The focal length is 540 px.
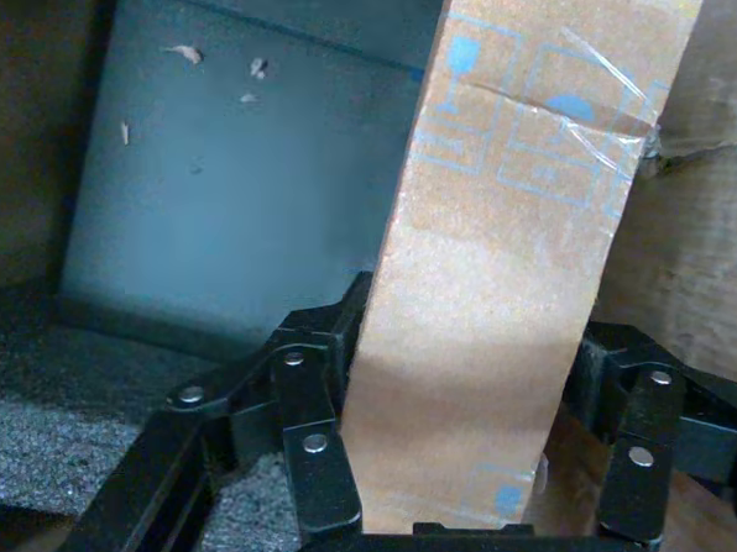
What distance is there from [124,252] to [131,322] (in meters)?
0.041

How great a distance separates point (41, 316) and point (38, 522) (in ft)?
0.359

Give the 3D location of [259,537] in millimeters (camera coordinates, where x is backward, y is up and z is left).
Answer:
(-220, -106, 44)

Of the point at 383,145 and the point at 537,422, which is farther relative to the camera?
the point at 383,145

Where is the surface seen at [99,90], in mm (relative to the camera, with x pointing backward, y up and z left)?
(-297, 98, 141)

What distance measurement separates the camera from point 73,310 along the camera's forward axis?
0.318 metres

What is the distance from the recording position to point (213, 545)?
221 mm

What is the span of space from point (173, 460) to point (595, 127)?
105 mm

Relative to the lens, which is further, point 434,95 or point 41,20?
point 41,20

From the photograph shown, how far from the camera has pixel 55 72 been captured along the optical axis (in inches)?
11.43

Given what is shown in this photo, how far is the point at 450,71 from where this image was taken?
0.374 feet

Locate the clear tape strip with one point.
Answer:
(612, 95)

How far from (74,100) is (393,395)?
0.266 m

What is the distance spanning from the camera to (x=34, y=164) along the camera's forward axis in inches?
11.84

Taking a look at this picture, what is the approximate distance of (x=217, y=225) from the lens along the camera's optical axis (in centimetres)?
30.9

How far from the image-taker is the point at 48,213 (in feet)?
1.025

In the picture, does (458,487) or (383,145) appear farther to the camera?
(383,145)

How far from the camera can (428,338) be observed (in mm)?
124
